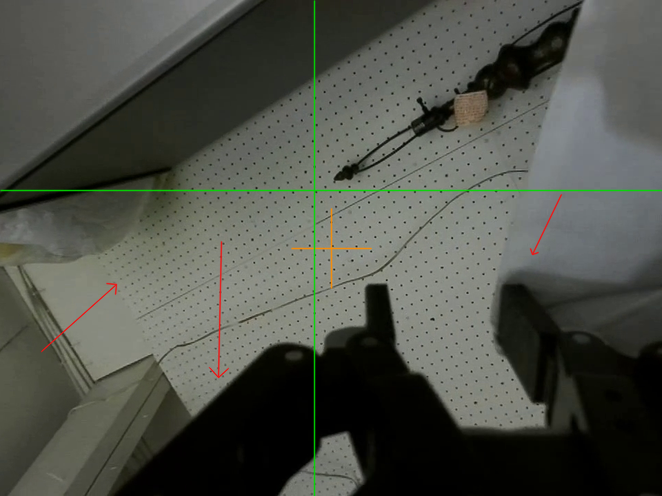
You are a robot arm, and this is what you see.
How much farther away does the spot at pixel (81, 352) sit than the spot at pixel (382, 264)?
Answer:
255 millimetres
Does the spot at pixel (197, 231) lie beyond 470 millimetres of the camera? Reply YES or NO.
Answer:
YES
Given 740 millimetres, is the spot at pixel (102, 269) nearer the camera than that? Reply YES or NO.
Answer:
NO
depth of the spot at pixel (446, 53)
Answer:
835 millimetres
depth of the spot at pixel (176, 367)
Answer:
1118 millimetres
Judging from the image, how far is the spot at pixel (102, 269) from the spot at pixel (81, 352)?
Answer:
223 millimetres
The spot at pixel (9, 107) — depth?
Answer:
548 millimetres
